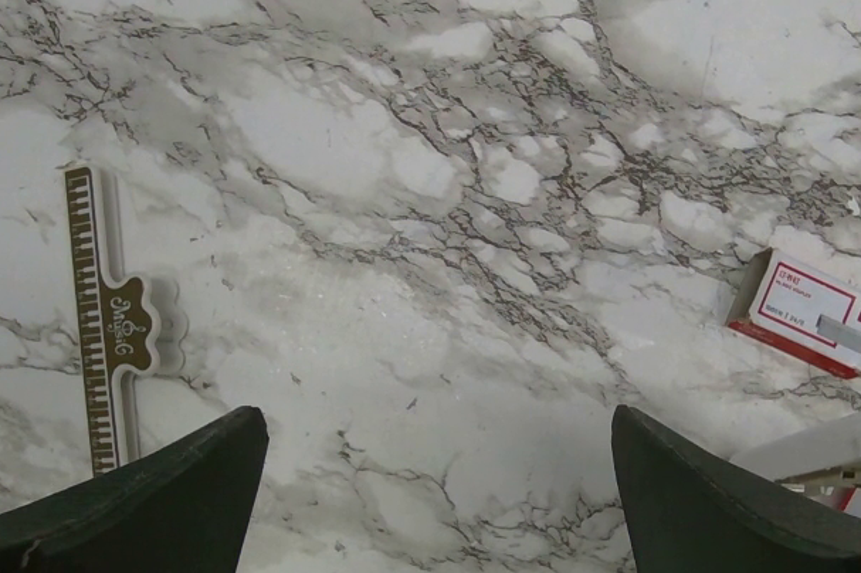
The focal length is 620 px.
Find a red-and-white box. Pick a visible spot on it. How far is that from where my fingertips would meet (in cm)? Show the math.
Where the fingertips would meet: pixel (436, 419), depth ≈ 14.9 cm
Red-and-white box: pixel (800, 312), depth ≈ 28.7 cm
Forward = object depth - fingertip depth = 28.7 - 14.9 = 13.8 cm
Right of the fingertips ≈ 16.4 cm
Down from the fingertips ≈ -3.3 cm
Straight-line distance = sqrt(forward^2 + right^2 + down^2) = sqrt(13.8^2 + 16.4^2 + (-3.3)^2) = 21.7 cm
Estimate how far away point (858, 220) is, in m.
0.306
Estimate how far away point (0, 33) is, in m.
0.278
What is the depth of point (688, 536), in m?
0.100
